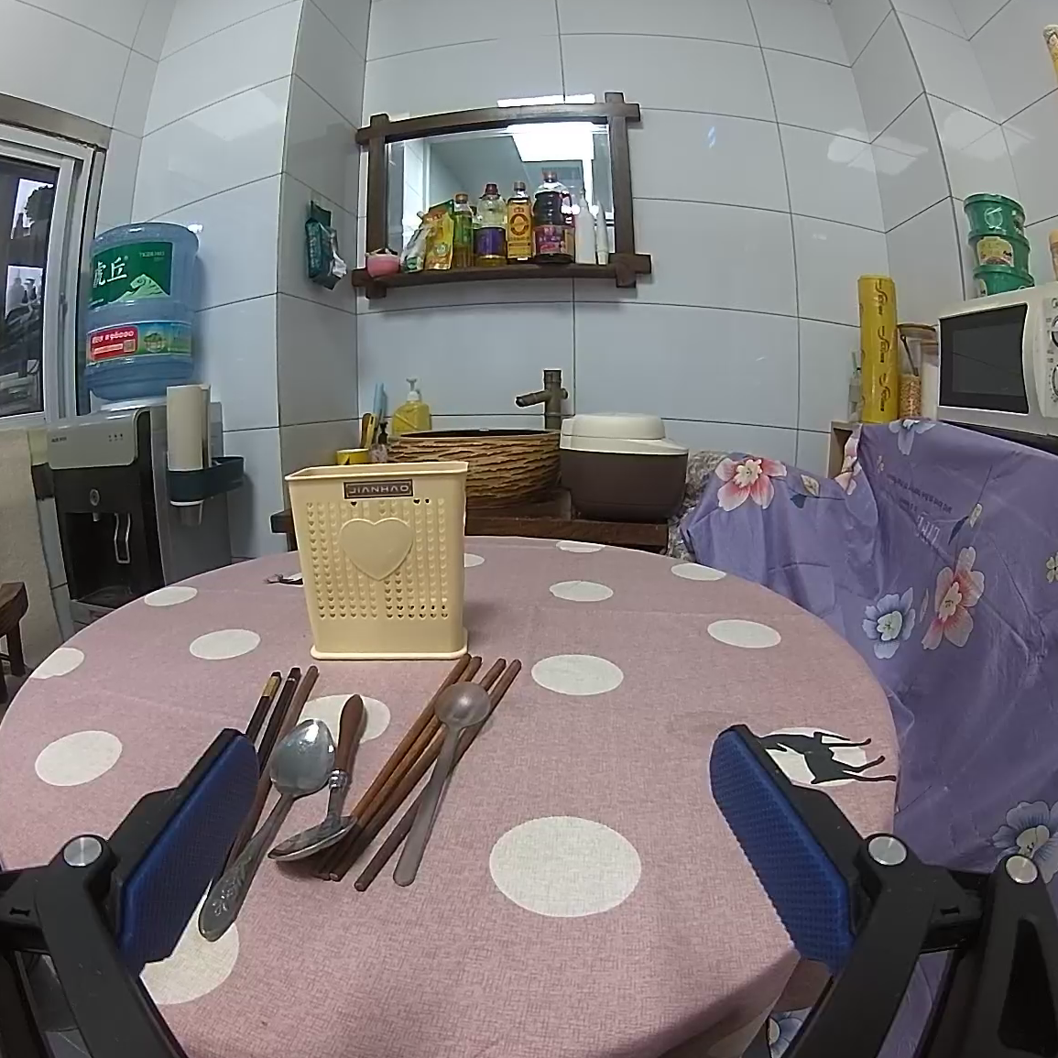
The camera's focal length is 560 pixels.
| the cream perforated utensil holder at 384,567 width | 12.9 cm |
| front-most of the round pink polka-dot table at 574,897, the basket sink at 483,457 | the round pink polka-dot table |
